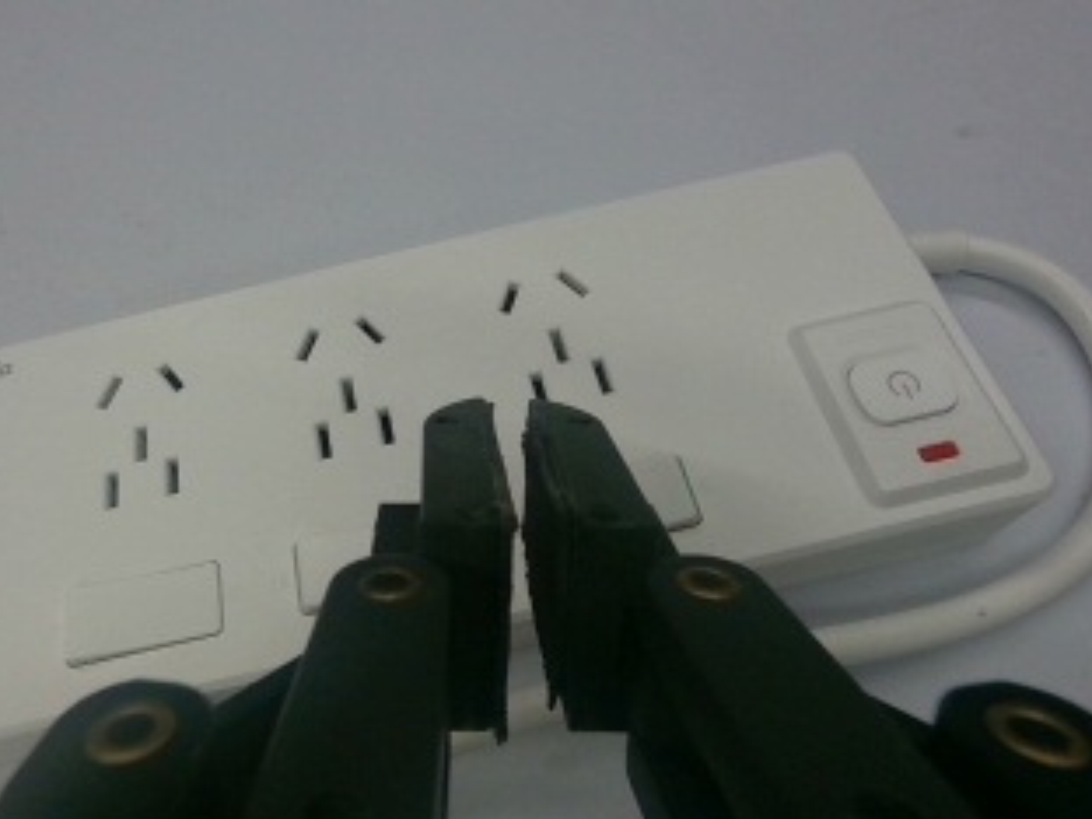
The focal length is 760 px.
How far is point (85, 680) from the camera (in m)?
0.14
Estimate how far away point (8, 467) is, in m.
0.16
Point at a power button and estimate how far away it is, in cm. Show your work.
Location: (901, 386)
Endpoints: (856, 398), (947, 375)
Size in pixels = sqrt((947 - 856)^2 + (398 - 375)^2) = 94 px
Real size: about 1.8 cm
Depth = focal length * real size / size in pixels = 760 * 1.8 / 94 = 14.6 cm
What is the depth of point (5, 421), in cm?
16.4
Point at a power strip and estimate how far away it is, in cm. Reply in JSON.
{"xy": [176, 446], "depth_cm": 15.5}
